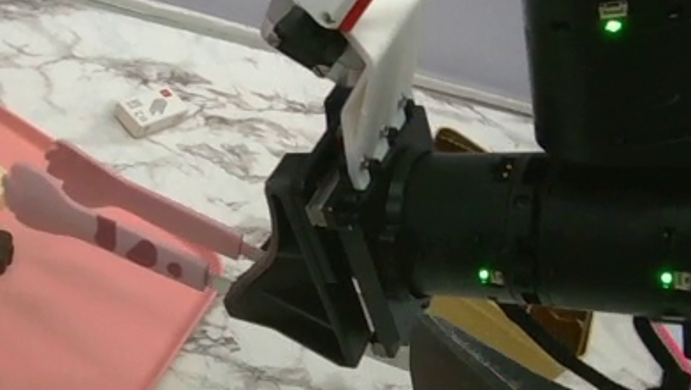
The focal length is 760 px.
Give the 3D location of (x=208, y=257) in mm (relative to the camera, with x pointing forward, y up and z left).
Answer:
(397, -33, 73)

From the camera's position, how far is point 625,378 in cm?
69.1

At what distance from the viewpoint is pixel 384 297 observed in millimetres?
302

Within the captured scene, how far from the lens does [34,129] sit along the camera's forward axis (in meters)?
0.53

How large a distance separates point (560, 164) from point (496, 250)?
0.118 feet

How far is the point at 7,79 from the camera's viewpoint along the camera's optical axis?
0.57 m

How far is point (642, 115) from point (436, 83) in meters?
0.65

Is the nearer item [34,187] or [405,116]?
[405,116]

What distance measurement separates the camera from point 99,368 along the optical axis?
445 mm

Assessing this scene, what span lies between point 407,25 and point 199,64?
46.1 cm

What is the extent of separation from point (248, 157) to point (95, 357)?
249mm

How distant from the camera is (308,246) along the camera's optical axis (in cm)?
29.5

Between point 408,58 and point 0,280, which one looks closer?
point 408,58

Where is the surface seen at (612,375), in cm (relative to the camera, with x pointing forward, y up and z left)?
(68.5, -15.5, -22.4)

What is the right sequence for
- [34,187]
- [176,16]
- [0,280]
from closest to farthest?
[34,187]
[0,280]
[176,16]

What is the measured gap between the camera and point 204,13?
76.8 centimetres

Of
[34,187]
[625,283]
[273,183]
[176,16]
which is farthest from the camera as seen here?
[176,16]

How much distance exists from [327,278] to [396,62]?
3.42 inches

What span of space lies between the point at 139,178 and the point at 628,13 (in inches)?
16.50

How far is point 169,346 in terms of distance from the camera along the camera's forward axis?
480 millimetres

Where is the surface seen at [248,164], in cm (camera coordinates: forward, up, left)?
(64.3, 2.6, 8.4)

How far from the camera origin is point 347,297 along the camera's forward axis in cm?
31.4
